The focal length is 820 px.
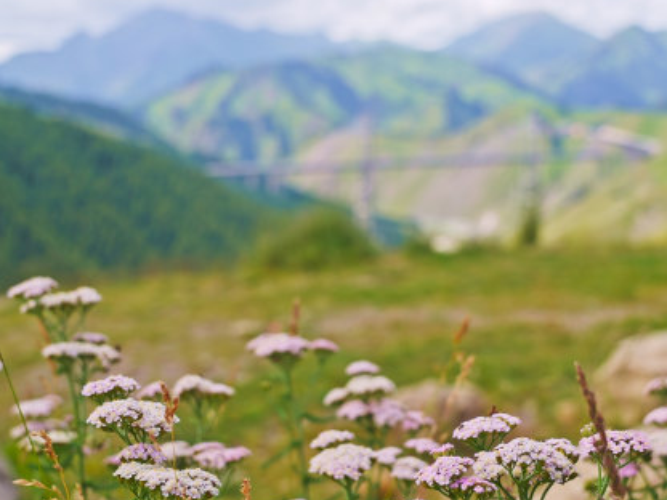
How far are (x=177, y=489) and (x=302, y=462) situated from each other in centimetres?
268

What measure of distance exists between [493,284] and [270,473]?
18027mm

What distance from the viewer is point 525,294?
26.7 meters

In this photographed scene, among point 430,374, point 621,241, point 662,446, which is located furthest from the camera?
point 621,241

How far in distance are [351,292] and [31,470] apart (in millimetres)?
22880

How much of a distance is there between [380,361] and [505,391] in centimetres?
409

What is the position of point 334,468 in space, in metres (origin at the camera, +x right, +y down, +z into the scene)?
(0.01, 0.90, 3.43)

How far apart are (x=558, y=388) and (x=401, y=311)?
1073 cm

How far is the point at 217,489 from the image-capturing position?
288 centimetres

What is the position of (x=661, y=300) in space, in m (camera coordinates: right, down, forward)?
(9.73, 1.52, 23.31)

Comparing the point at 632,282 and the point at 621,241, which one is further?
the point at 621,241

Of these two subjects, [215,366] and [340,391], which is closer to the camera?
[340,391]

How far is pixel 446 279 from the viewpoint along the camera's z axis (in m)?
30.6

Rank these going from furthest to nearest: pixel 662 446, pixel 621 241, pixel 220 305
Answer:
pixel 621 241
pixel 220 305
pixel 662 446

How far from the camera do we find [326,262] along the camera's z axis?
1652 inches

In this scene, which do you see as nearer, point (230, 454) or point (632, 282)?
point (230, 454)

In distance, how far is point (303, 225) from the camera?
154 feet

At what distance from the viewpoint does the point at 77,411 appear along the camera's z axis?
4.44m

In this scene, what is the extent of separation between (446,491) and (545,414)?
11449mm

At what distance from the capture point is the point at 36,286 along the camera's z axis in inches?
196

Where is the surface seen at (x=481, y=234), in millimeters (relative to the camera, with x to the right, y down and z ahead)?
(8211, -832, 44502)

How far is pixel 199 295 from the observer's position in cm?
3495

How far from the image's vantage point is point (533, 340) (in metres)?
19.5
